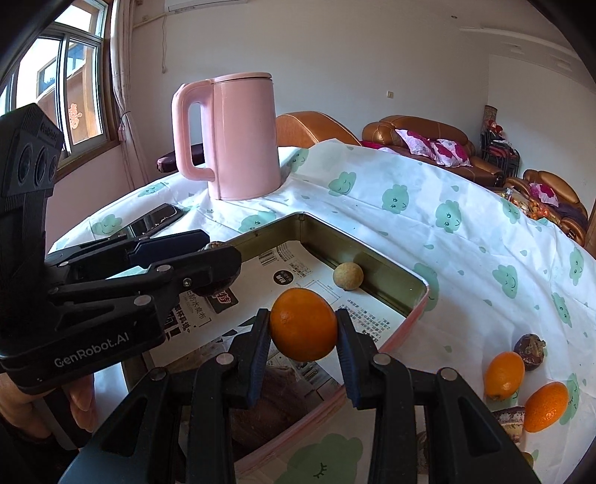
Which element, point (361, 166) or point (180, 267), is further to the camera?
point (361, 166)

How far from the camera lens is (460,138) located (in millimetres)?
2414

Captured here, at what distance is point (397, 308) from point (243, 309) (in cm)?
13.3

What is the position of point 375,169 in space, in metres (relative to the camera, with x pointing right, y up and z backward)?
(0.129, 0.151, -0.362)

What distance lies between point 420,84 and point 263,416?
352.3cm

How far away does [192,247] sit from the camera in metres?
0.142

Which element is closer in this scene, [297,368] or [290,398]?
[290,398]

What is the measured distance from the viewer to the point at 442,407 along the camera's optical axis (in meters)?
0.050

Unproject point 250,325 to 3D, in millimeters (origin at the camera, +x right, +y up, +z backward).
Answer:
(-41, -56, -175)

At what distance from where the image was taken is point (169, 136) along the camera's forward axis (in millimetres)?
1722

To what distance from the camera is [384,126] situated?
2.139 meters

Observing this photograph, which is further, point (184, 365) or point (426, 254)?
point (426, 254)

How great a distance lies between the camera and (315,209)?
0.304 metres

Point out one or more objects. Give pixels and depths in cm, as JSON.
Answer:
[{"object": "smooth round orange", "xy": [303, 324], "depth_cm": 9.8}, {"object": "paper-lined metal tin", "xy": [376, 257], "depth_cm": 17.8}]

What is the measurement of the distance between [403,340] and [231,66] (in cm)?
245.8

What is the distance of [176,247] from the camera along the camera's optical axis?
13.4cm

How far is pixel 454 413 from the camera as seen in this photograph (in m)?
0.045

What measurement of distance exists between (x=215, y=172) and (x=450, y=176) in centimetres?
39.4
